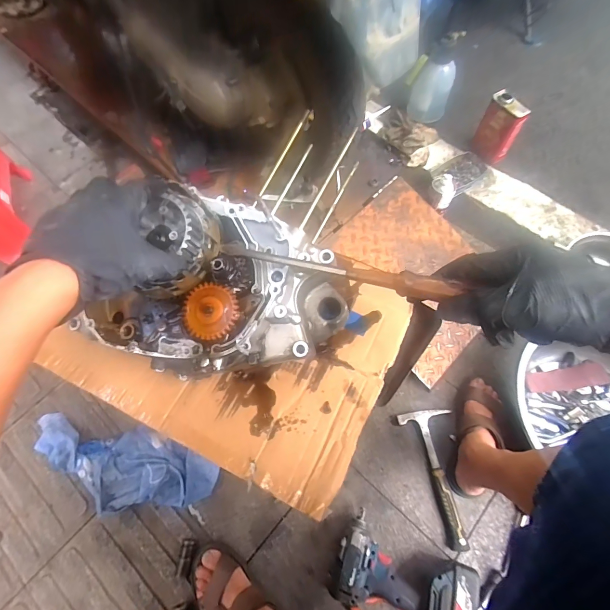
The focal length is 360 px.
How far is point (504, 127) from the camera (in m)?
1.165
